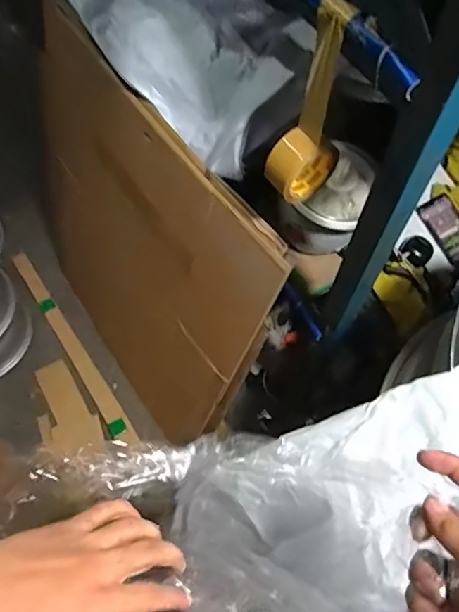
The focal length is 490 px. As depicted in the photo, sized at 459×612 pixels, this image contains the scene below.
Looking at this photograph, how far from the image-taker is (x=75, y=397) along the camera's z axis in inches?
63.53

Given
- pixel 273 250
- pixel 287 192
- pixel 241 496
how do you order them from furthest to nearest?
1. pixel 273 250
2. pixel 287 192
3. pixel 241 496

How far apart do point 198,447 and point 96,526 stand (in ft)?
0.319

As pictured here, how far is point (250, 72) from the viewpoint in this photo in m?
0.995

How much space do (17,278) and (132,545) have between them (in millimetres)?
1754

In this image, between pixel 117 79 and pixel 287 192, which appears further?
pixel 117 79

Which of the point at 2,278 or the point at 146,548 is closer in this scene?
the point at 146,548

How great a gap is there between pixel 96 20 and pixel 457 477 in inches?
42.02

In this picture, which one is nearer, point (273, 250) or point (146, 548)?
point (146, 548)

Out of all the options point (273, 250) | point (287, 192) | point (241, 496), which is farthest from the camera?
point (273, 250)

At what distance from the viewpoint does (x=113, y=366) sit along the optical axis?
1721 millimetres

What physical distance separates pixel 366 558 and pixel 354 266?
0.430 m

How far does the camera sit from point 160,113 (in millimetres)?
1029

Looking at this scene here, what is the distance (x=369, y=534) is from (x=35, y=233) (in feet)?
6.225

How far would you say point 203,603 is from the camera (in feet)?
1.834

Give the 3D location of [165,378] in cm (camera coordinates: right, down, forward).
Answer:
(-18.5, 21.3, 142.6)

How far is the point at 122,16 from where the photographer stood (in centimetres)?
101.4

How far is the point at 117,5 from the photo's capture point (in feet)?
3.455

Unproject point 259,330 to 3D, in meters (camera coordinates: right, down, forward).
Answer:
(0.060, 0.050, 0.976)

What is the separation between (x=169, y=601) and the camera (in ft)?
1.184

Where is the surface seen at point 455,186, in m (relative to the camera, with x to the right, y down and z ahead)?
(0.552, -0.291, 1.209)

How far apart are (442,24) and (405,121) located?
0.315 ft

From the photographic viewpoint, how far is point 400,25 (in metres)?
0.625
